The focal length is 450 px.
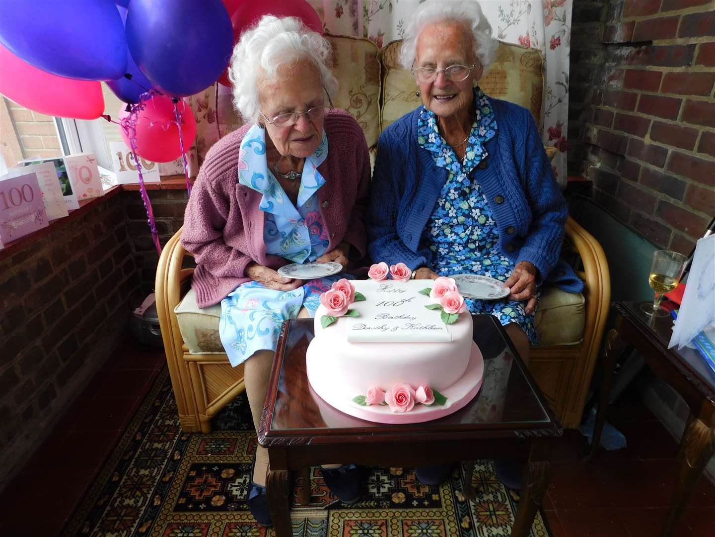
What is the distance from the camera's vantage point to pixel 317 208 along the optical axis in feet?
4.95

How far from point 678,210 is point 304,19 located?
60.5 inches

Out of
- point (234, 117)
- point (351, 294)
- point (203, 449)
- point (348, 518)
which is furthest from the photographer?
point (234, 117)

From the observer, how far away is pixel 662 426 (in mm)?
1672

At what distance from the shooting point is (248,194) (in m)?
1.45

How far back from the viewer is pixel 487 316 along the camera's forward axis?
1.24 meters

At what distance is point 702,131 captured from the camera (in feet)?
4.81

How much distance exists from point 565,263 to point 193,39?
1418 mm

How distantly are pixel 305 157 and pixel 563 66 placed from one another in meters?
1.38

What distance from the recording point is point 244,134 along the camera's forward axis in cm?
146

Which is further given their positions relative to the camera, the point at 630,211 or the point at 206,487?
the point at 630,211

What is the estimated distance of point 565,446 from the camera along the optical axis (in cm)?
159

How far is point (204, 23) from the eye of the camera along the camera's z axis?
1360mm

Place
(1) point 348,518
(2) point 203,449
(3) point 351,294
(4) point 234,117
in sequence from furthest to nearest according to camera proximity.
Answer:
(4) point 234,117
(2) point 203,449
(1) point 348,518
(3) point 351,294

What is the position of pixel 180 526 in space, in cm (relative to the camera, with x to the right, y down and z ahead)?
(-52, 76, 133)

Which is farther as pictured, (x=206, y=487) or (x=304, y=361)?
(x=206, y=487)

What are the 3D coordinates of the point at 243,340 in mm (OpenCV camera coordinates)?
(-343, 215, 1344)

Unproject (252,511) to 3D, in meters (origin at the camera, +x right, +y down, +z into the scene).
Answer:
(-0.32, 0.73, 1.35)

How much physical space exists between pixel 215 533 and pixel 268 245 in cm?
88

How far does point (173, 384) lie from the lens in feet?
5.24

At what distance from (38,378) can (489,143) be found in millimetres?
1798

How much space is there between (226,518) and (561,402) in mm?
1214
